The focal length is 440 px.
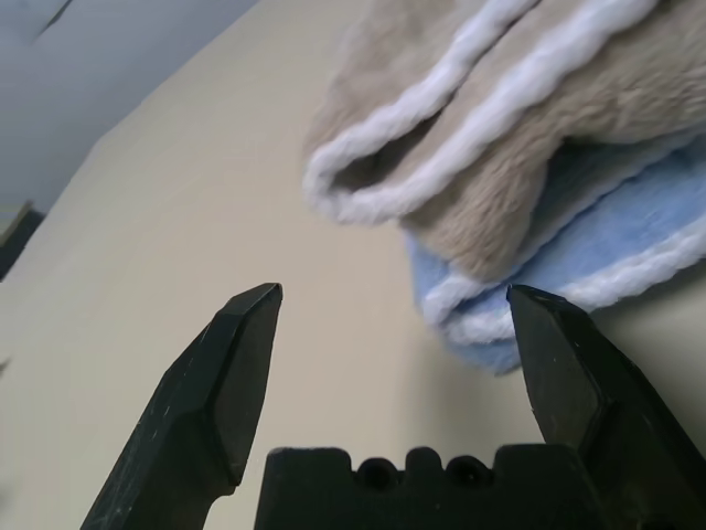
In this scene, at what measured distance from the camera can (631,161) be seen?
129mm

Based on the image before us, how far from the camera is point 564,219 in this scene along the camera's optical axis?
13.9 cm

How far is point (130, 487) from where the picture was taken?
2.50 inches

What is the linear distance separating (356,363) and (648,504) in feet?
0.489

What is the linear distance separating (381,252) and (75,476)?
0.834ft

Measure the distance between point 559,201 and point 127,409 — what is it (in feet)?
0.995

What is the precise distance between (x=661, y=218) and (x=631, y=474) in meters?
0.088

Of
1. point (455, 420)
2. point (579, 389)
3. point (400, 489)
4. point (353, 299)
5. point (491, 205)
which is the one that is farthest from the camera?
point (353, 299)

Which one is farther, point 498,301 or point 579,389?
point 498,301

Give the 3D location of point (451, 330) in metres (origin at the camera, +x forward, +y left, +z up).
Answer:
(0.152, -0.036, -0.023)

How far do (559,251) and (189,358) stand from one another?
0.119 meters

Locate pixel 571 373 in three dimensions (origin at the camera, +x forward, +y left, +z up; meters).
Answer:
(0.088, -0.045, -0.022)

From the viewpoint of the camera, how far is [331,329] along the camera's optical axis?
23.7 cm

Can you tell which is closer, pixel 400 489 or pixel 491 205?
pixel 400 489

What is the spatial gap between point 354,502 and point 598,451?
5.1 centimetres

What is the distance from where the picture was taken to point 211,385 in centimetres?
8.1

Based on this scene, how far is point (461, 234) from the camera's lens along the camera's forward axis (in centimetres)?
12.4

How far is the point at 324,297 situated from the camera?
255 millimetres

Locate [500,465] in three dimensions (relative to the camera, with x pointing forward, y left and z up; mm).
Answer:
(64, -22, -30)

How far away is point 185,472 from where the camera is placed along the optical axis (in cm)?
7.5

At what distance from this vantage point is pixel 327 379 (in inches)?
8.53

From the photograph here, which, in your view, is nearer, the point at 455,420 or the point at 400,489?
the point at 400,489

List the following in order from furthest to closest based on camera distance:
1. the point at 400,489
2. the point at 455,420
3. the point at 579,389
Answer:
1. the point at 455,420
2. the point at 579,389
3. the point at 400,489
